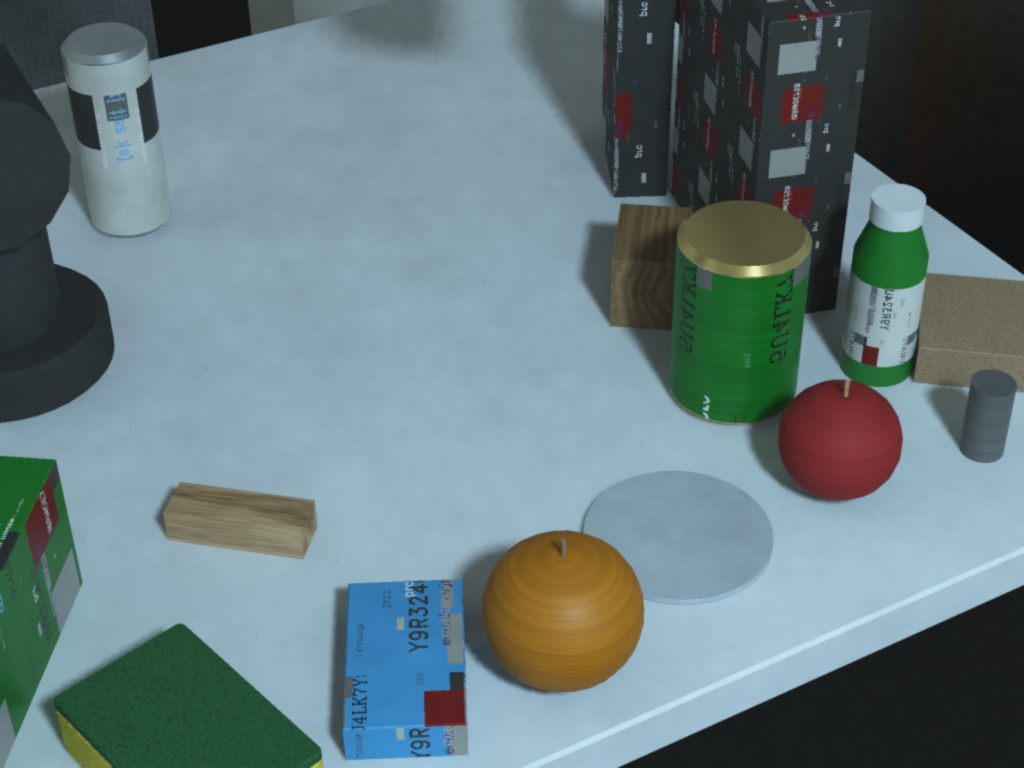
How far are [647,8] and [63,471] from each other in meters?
0.46

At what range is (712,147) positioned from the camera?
1.12 meters

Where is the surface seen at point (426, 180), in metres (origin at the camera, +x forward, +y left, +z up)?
(1.250, 0.059, 0.140)

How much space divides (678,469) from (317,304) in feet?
0.88

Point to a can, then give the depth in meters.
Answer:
[738,311], 0.983 meters

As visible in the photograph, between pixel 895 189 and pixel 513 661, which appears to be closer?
pixel 513 661

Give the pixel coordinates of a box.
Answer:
[405, 670]

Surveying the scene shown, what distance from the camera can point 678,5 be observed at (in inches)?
139.96

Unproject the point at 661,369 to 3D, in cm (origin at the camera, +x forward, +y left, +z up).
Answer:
(107.9, -8.9, 0.9)

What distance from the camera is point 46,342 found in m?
1.05

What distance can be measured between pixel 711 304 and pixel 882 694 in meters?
1.26

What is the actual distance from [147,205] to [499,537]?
375 millimetres

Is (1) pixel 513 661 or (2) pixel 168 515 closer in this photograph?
(1) pixel 513 661

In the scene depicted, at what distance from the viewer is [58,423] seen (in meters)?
1.04

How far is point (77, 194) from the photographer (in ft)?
4.07

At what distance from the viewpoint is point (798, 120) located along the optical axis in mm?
1032

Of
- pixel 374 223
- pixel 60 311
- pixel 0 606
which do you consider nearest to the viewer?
pixel 0 606

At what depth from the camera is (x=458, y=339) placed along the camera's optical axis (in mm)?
1105

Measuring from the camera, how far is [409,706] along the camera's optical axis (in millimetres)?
842
